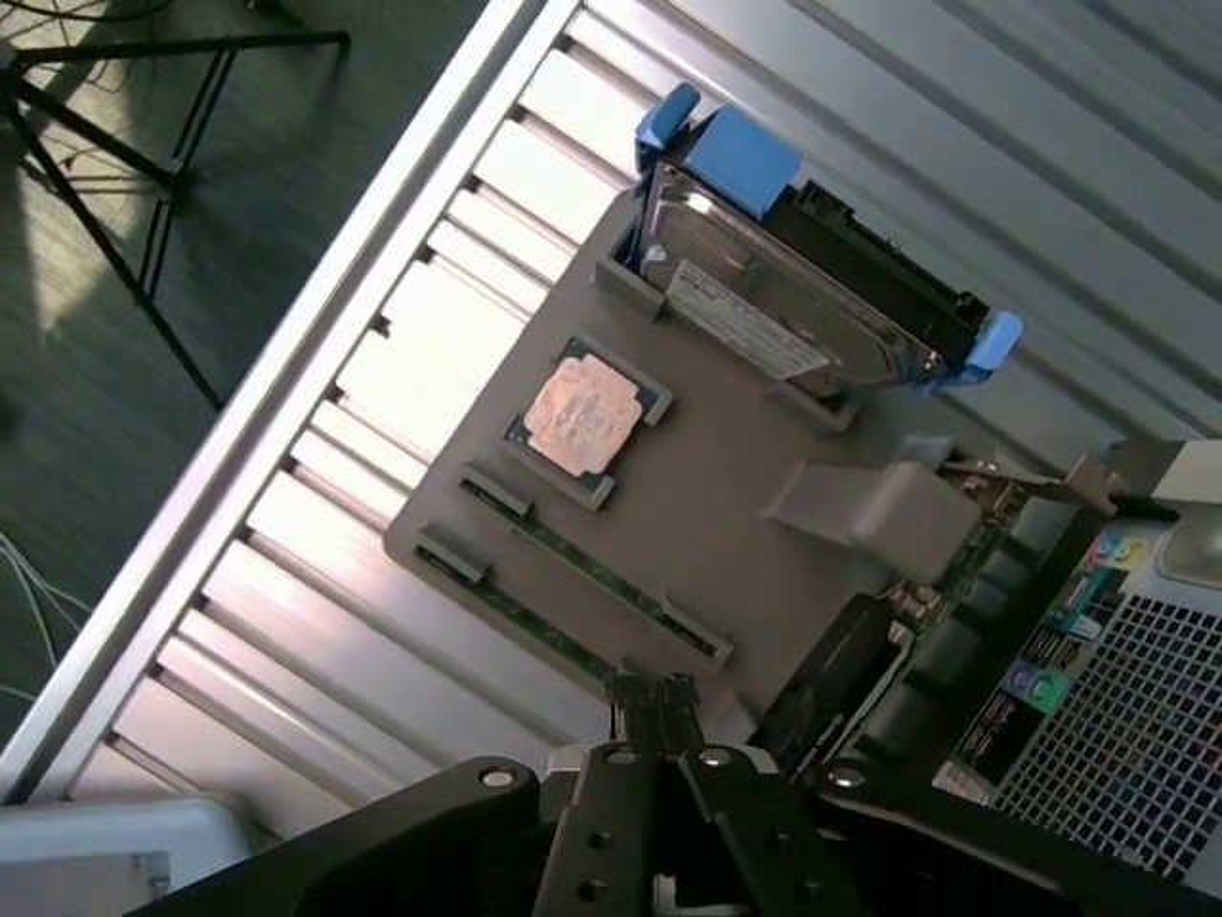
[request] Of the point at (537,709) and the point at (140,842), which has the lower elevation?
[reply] point at (537,709)
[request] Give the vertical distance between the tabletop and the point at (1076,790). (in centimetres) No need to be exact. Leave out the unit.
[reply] 9
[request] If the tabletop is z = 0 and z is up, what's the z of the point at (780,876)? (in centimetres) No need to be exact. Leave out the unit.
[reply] 29
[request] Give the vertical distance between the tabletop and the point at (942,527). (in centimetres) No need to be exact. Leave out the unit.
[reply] 15
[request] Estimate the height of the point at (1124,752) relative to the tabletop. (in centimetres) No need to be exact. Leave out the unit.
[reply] 10
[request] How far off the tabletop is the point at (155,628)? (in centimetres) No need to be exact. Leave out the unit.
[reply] 0
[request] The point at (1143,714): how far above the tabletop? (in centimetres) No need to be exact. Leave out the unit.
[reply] 10
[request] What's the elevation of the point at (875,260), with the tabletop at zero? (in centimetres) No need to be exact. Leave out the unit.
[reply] 16
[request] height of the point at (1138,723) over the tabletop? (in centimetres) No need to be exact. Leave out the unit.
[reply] 10
